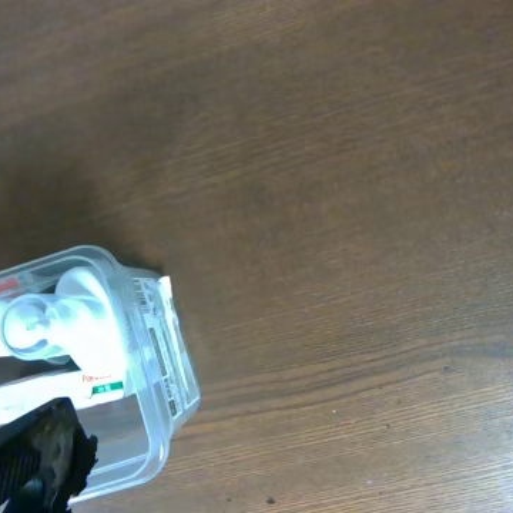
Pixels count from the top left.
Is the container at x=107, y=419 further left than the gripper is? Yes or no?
yes

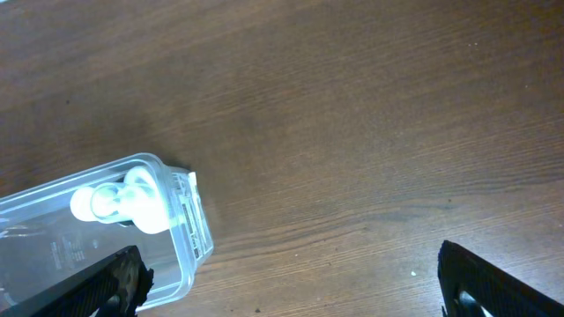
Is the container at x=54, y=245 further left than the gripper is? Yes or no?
yes

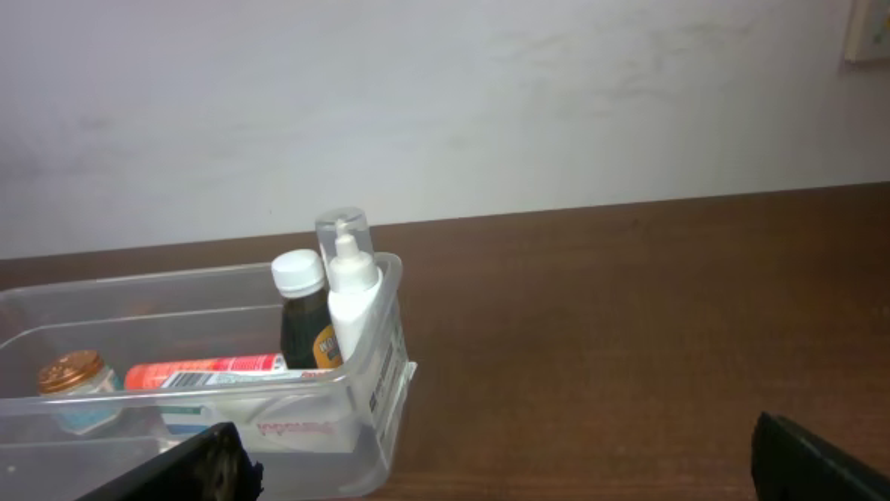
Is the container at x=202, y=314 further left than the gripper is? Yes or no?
yes

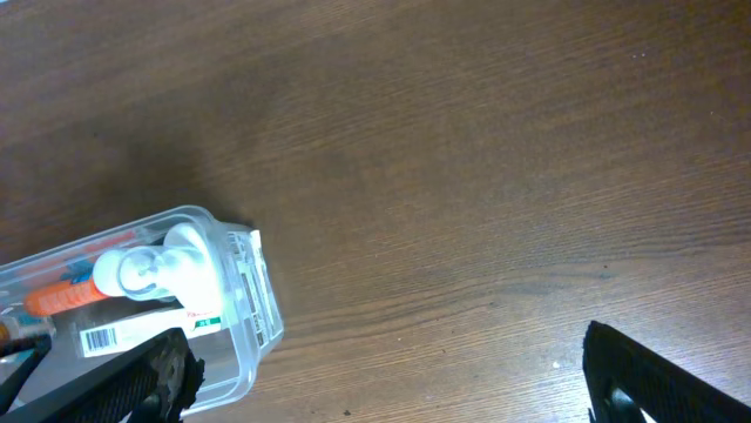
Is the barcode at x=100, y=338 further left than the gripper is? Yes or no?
yes

